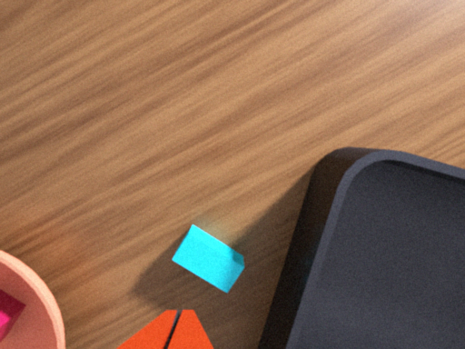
What movement along the gripper's own three axes takes its tips to the spot at pixel (4, 328)? A rough figure will do.
15 cm to the left, 7 cm down and 10 cm forward

The spot at pixel (232, 14) — how far ahead of the fingertips along the approach axis? A rough figure will do.
13 cm

gripper cam: up or down to line up with the spot at pixel (248, 103)?
up

image from the wrist: is it up or down to get on the spot at pixel (232, 14)
up

How far do I need to slide sideways to line up with the spot at pixel (232, 14)? A rough figure will do.
2 cm to the right

Sideways distance, fingertips to the spot at pixel (248, 103)? A rough figure will do.
3 cm to the right

How far forward of the tool tip is the block at (209, 259), along the tool axis? A rough figure will do.
10 cm

